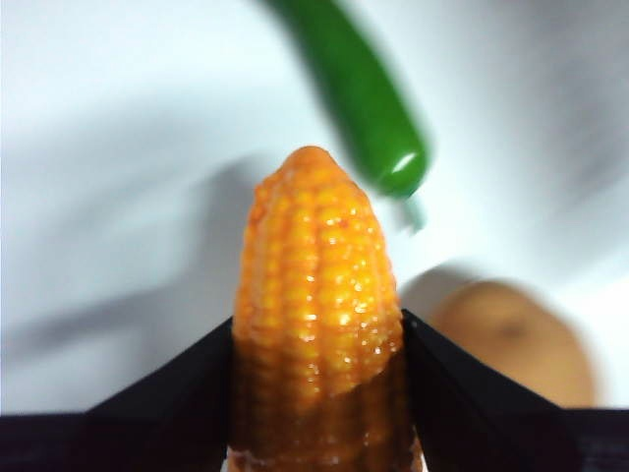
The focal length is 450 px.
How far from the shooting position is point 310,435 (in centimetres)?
9.1

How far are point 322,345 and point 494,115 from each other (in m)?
0.175

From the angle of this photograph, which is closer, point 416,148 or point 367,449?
point 367,449

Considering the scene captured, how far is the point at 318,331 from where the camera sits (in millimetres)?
95

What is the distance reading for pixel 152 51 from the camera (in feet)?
0.656

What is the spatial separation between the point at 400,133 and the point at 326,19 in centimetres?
5.8

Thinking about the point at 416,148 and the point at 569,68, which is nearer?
the point at 416,148

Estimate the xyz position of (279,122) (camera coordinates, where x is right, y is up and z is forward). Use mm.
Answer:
(-20, 53, 209)

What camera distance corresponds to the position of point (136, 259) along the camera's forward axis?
0.188 m

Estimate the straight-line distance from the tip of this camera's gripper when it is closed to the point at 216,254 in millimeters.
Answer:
80

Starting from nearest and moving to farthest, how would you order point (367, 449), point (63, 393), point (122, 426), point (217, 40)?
point (122, 426) < point (367, 449) < point (63, 393) < point (217, 40)

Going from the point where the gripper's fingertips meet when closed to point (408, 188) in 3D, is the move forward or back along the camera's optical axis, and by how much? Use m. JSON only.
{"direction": "forward", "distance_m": 0.055}

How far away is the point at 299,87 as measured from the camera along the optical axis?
213 mm

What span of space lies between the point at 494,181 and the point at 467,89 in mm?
47

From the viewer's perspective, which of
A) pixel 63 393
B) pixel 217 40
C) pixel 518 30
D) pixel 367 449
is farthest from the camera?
pixel 518 30

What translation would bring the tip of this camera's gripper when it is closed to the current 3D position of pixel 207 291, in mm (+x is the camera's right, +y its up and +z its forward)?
(-49, 3, 60)

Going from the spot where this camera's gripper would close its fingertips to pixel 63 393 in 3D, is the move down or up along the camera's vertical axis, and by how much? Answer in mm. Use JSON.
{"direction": "down", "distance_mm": 35}

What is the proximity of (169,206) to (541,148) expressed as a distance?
182 millimetres

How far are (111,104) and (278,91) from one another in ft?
0.240

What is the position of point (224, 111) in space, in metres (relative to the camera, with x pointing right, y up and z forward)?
(-0.044, 0.057, 0.204)

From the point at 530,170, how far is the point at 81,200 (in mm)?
208

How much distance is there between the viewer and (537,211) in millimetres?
223

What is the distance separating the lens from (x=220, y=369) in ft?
0.333

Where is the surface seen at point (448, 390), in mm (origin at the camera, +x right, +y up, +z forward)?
(25, -31, 90)

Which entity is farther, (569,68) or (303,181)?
(569,68)

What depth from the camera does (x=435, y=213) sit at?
0.700 feet

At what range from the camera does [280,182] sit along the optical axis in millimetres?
113
